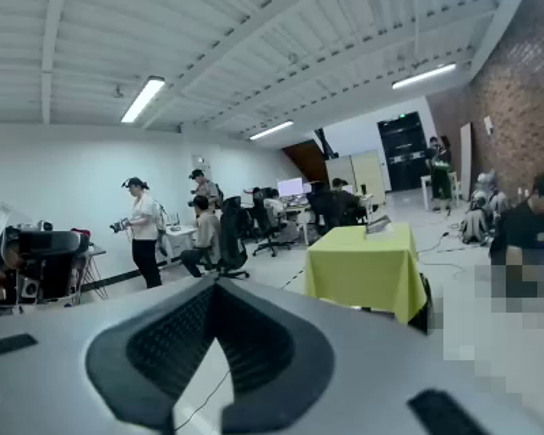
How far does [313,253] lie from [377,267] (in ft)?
1.251

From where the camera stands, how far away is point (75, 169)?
2.176m

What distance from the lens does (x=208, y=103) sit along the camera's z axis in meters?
3.279

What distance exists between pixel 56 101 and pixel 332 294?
154.16 inches

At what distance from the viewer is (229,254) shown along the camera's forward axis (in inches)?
88.49

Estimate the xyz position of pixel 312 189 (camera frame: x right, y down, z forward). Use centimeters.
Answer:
(62.7, -42.0, 325.4)

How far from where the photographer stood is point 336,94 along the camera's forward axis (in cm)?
404.3

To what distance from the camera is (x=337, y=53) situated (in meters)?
2.486

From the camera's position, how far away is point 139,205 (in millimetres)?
1826

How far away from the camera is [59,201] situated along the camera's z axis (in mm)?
1995

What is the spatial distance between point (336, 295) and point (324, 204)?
194.9 centimetres

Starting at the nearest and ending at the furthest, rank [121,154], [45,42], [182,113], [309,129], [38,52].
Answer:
[45,42], [38,52], [121,154], [182,113], [309,129]

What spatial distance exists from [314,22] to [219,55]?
117.3cm

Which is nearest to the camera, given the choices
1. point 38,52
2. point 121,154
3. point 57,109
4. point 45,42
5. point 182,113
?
point 45,42

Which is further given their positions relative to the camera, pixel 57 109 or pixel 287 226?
pixel 287 226

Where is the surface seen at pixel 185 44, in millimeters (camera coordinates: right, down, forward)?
(-842, -1905, 1636)

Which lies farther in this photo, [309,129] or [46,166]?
[309,129]

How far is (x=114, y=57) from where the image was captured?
1.396 meters

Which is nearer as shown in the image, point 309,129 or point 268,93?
point 268,93

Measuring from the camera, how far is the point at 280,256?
11.825ft

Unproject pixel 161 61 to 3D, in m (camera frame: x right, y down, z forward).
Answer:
(-1.227, -1.858, 1.770)

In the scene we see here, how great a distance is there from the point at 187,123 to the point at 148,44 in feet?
8.217

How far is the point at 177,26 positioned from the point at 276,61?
1524mm
